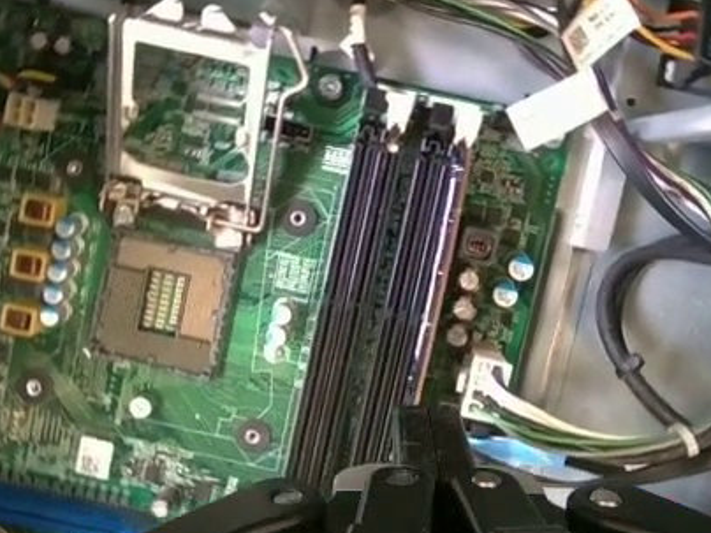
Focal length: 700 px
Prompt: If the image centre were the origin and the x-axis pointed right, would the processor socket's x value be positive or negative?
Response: negative

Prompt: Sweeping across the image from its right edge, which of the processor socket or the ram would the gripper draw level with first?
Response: the ram

